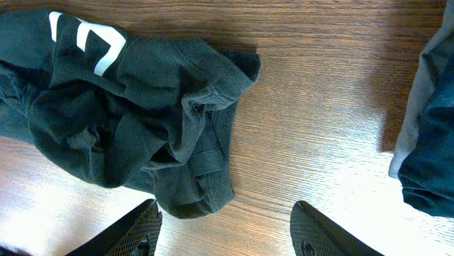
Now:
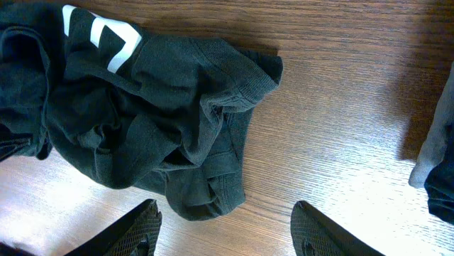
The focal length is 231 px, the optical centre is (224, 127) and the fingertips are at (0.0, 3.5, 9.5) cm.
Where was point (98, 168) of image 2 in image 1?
[93, 166]
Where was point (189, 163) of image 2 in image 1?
[175, 161]
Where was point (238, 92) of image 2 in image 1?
[214, 89]
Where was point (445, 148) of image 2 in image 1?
[418, 137]
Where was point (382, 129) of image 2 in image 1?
[361, 122]
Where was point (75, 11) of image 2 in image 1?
[61, 17]
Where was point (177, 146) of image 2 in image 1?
[163, 145]
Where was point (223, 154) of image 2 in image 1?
[209, 152]
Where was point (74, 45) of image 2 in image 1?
[61, 50]
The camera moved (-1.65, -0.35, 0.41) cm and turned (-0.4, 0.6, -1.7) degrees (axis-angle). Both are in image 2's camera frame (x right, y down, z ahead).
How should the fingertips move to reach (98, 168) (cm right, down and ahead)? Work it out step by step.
In image 1: (93, 166)
Lens distortion: small
Corrected for the turn = (93, 166) rotated by (0.4, -0.6, 1.7) degrees = (89, 161)
Parallax in x = 89 − 98 = -9 px, too small to triangulate
Depth ≈ 19.3 cm
Right of the camera = (x − centre x) × depth / focal length = (98 − 224) × 19.3 / 231 = -10.5 cm
Down from the camera = (y − centre y) × depth / focal length = (168 − 127) × 19.3 / 231 = 3.4 cm
From the fingertips = (right, down, depth) − fingertips = (-10.5, 3.4, 19.3) − (0.0, 3.5, 9.5) = (-10.5, -0.1, 9.8) cm
Between the fingers? no
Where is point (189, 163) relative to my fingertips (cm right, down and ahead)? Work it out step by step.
In image 1: (175, 161)
Lens distortion: small
Corrected for the turn = (175, 161) rotated by (0.4, -0.6, 1.7) degrees = (172, 158)
Parallax in x = 172 − 189 = -17 px
Pixels from centre = 172 − 224 = -52 px
Depth = (focal length × move right − pixels from centre × move ahead) / parallax = (231 × (-1.65) − (-52) × 0.41) / (-17) = (-381.15 − (-21.32)) / (-17) = -359.83 / (-17) = 21.2 cm
Right of the camera = (x − centre x) × depth / focal length = (189 − 224) × 21.2 / 231 = -3.2 cm
Down from the camera = (y − centre y) × depth / focal length = (163 − 127) × 21.2 / 231 = 3.3 cm
From the fingertips = (right, down, depth) − fingertips = (-3.2, 3.3, 21.2) − (0.0, 3.5, 9.5) = (-3.2, -0.2, 11.7) cm
Between the fingers? no
